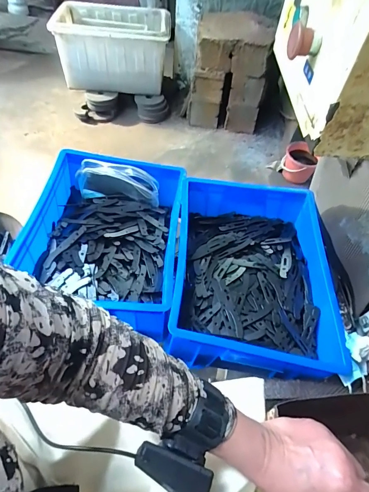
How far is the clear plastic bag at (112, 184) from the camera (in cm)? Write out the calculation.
Edges: (75, 177), (159, 187)
True span ≈ 20.3 cm
Span in the image = √((159 - 75)² + (187 - 177)²) = 85 px
Focal length ≈ 320 px
Depth = focal length · true span / span in the image = 320 · 20.3 / 85 = 76.4 cm
